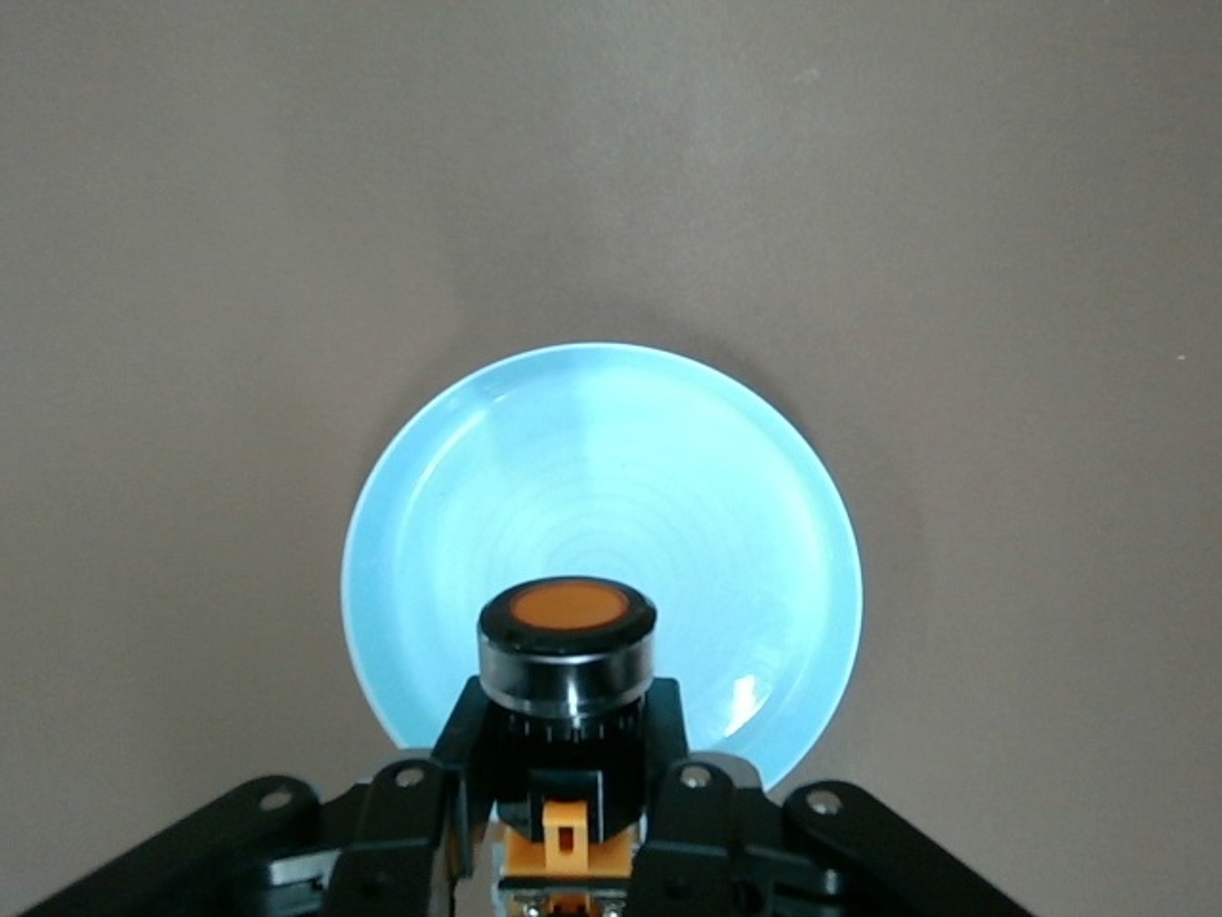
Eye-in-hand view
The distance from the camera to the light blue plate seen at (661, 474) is 10 inches.
